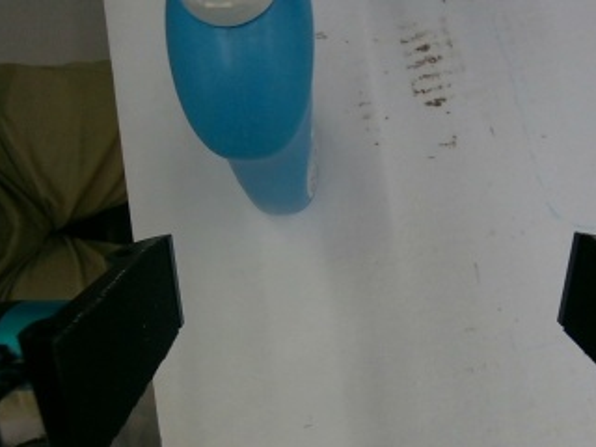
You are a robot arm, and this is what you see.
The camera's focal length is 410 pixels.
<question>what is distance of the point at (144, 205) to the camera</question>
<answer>Looks like 12.0 inches.</answer>
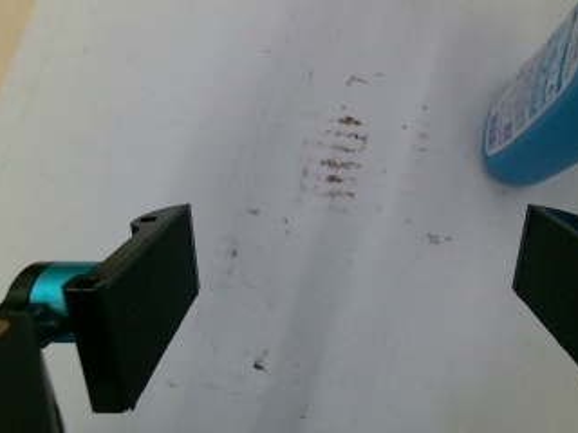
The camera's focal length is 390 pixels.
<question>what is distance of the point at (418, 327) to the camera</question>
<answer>Looks like 9.9 inches.</answer>
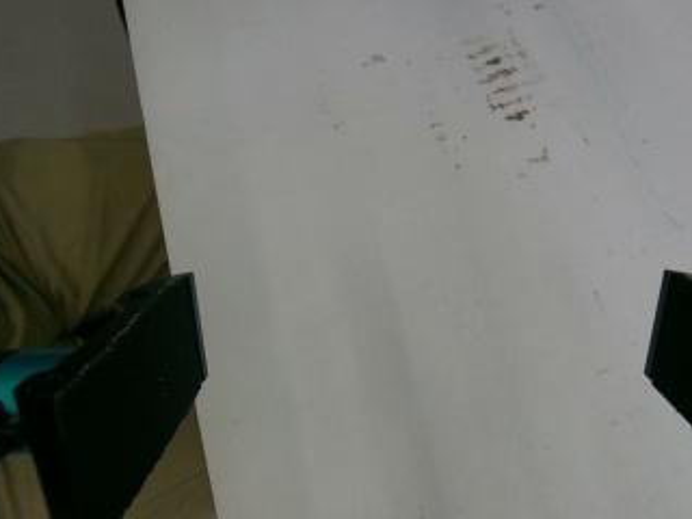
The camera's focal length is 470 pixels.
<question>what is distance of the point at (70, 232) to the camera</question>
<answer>Looks like 17.0 inches.</answer>
